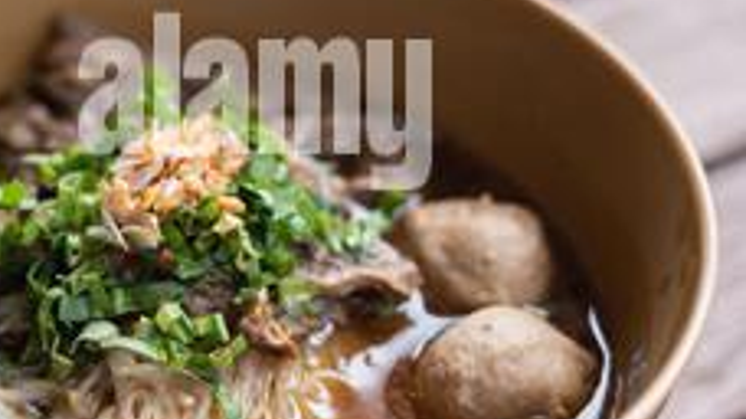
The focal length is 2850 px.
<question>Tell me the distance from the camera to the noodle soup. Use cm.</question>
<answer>about 45.0 cm</answer>
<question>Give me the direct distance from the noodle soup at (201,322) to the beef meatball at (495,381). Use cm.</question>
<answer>about 4.8 cm</answer>
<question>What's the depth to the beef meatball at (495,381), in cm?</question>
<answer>about 45.1 cm</answer>
